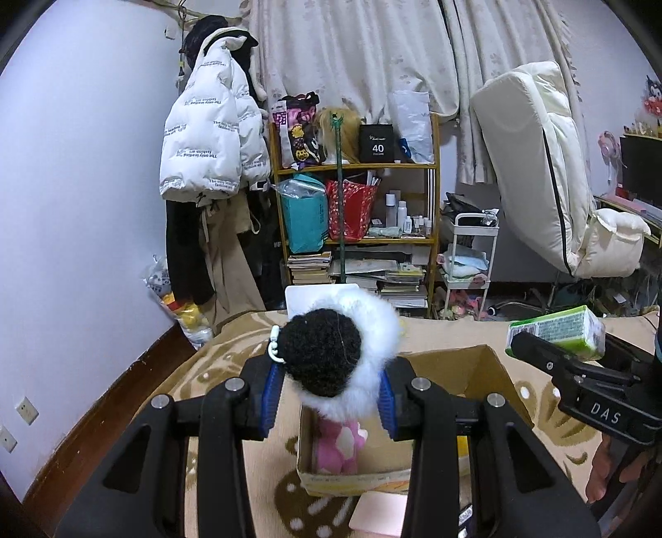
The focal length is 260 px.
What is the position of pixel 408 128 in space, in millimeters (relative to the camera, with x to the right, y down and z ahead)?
(334, -583, 894)

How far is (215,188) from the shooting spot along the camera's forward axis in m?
0.730

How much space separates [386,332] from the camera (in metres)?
0.088

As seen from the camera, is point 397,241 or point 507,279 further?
point 507,279

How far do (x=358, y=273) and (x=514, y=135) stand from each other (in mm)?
893

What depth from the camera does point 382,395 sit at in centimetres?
8.1

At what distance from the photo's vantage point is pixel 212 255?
103.1 cm

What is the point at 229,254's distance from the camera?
106.5 centimetres

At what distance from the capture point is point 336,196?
3.346 feet

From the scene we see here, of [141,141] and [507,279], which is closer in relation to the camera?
[141,141]

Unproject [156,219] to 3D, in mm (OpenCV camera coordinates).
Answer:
(-809, -241, 995)

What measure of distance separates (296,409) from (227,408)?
0.332 metres

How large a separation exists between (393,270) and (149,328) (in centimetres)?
119.4

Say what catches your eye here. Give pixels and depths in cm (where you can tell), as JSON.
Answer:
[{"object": "open cardboard box", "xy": [492, 372], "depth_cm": 26.5}, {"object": "pink plush", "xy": [337, 446], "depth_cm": 23.4}, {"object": "white cart", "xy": [467, 257], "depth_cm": 98.4}, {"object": "leaning mattress", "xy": [545, 165]}, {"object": "wooden shelf", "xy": [403, 241], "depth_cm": 106.6}]

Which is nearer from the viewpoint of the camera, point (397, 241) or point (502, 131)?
point (502, 131)

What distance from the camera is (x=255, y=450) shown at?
0.278 meters

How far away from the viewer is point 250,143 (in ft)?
2.753

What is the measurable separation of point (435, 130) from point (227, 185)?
82.6 centimetres
